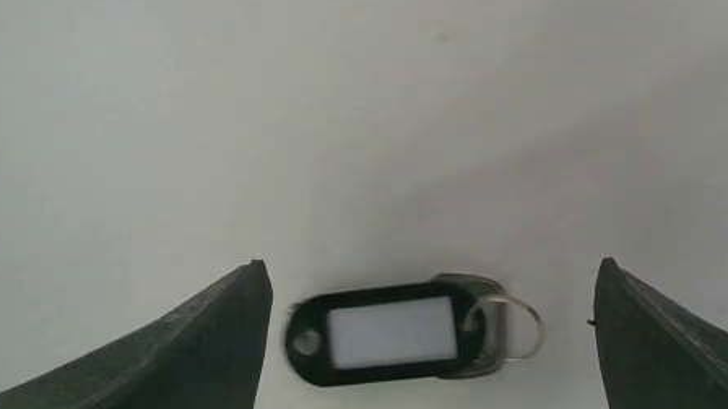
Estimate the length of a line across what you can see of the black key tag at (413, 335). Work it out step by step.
Physical size ≈ 2.2 cm
Edge pixels: (411, 284), (416, 377)
Size in the image = √((416 - 411)² + (377 - 284)²) = 93 px
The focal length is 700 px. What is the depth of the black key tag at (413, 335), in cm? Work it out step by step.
Depth = focal length · physical size / size in the image = 700 · 2.2 / 93 = 16.6 cm
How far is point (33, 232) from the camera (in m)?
0.19
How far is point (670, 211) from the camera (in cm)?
16.2
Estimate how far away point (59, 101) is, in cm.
18.9
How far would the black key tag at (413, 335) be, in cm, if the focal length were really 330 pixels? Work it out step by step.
Depth = focal length · physical size / size in the image = 330 · 2.2 / 93 = 7.8 cm
